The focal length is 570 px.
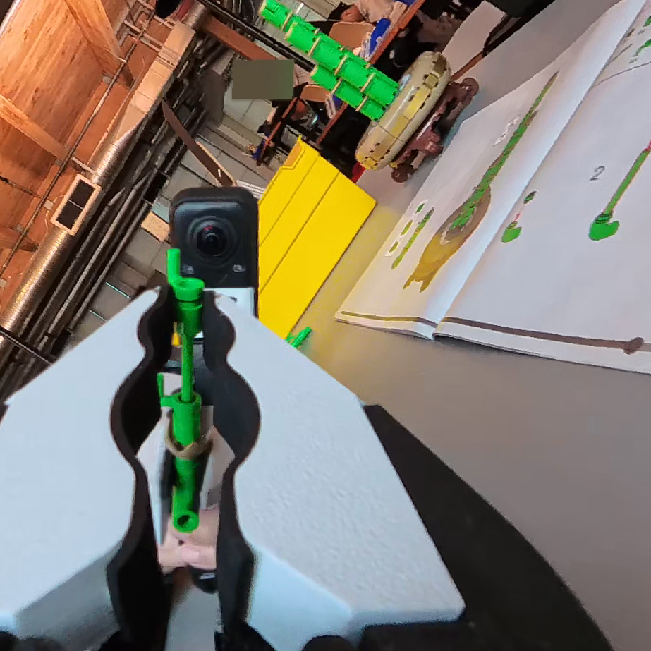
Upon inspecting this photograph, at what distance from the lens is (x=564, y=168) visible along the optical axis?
0.24m

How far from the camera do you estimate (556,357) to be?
0.18 meters

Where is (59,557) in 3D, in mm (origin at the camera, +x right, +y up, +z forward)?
(-33, -29, 63)

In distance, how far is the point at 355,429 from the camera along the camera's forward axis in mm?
93

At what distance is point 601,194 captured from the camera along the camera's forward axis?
21.5 cm

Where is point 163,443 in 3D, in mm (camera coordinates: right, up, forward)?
(-50, -36, 163)

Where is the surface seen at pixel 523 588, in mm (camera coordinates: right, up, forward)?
(21, -31, 73)

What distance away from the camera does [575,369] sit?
0.576ft

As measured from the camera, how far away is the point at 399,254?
40.9cm

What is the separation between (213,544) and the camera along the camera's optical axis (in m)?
0.25

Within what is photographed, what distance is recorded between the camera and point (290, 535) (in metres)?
0.07

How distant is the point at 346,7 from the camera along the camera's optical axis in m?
4.23
